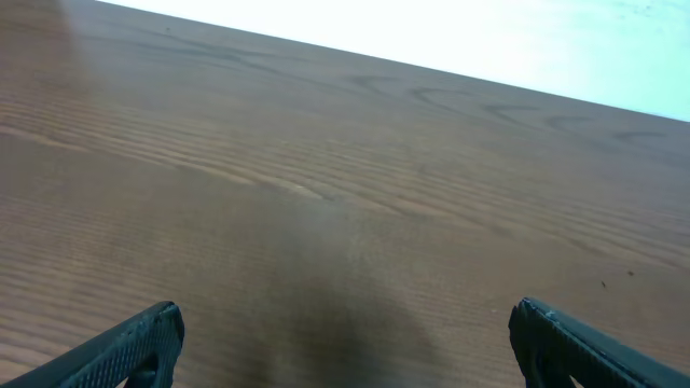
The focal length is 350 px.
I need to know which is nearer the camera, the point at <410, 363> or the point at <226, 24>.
point at <410, 363>
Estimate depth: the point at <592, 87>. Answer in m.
0.573
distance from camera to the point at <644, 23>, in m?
0.503
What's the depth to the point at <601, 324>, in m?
0.274
